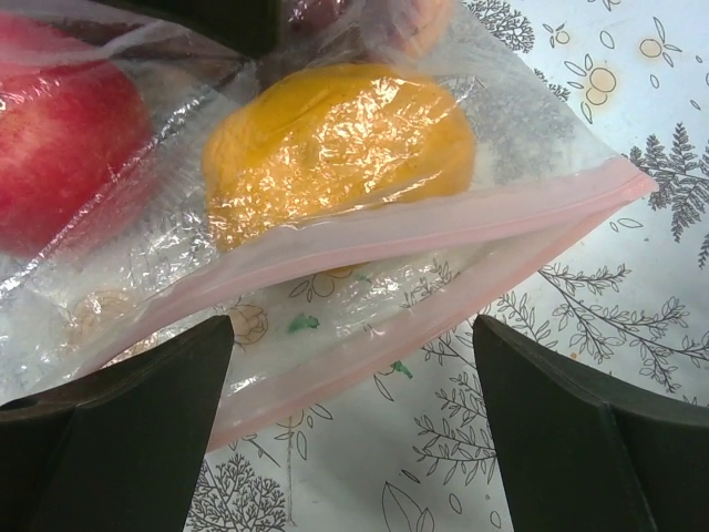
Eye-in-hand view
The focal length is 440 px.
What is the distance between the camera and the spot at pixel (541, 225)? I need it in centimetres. It's roughly 16.2 centimetres from the lens.
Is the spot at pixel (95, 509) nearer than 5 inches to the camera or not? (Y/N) Y.
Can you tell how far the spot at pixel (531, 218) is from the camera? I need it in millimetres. It's 161 millimetres away.
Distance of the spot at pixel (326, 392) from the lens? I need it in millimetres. The camera is 168 millimetres from the spot at pixel (326, 392).
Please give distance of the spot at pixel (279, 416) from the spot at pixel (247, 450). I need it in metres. roughly 0.018 metres
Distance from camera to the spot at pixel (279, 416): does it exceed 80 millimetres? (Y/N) Y.
